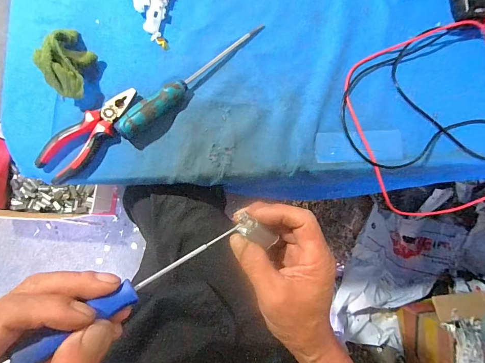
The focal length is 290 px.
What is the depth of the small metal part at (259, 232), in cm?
26.7
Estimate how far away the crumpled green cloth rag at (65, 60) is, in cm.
38.6
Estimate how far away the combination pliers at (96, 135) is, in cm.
38.9
